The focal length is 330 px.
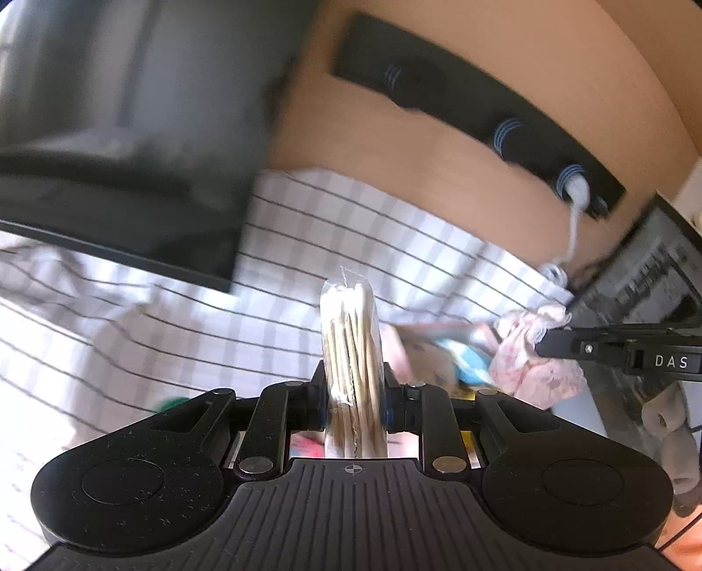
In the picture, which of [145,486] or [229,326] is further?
[229,326]

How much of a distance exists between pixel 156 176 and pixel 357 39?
0.779 ft

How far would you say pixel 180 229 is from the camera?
0.27m

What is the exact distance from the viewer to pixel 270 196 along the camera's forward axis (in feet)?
1.30

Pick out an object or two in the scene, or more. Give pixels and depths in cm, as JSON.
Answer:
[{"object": "white checked cloth", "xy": [145, 352], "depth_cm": 31.1}, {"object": "big black screen", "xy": [132, 140], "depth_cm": 20.5}]

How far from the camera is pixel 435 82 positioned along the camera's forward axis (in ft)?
0.94

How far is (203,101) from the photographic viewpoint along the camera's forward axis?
19.9 cm

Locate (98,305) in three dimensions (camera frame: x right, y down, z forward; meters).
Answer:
(-0.296, 0.016, 0.290)

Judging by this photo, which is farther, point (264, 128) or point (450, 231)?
point (450, 231)

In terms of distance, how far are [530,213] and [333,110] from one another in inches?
12.92

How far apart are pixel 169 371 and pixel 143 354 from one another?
38 millimetres

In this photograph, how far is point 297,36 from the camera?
0.18m

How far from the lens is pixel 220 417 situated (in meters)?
0.07

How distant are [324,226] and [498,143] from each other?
24.7 centimetres

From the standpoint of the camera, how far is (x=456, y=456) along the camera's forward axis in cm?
6.2

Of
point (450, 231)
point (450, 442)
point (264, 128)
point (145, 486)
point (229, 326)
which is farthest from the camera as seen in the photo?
point (450, 231)

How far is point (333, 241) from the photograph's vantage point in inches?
16.88

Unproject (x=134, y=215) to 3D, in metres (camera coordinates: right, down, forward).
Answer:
(-0.210, -0.072, 0.251)
